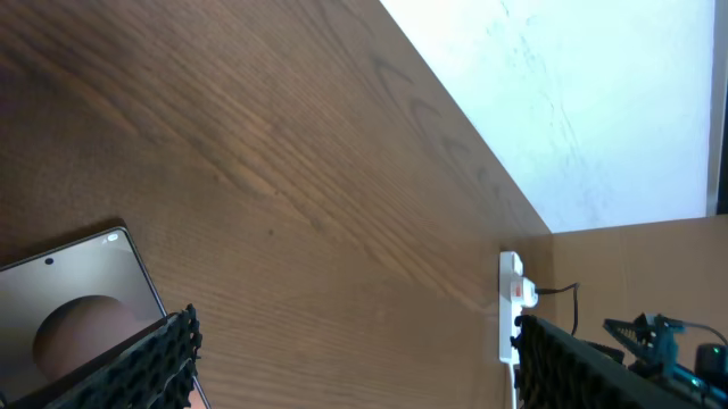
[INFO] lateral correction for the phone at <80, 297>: left
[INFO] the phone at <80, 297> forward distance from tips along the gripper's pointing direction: 8 centimeters
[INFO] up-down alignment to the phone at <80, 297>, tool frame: down: 6 centimeters
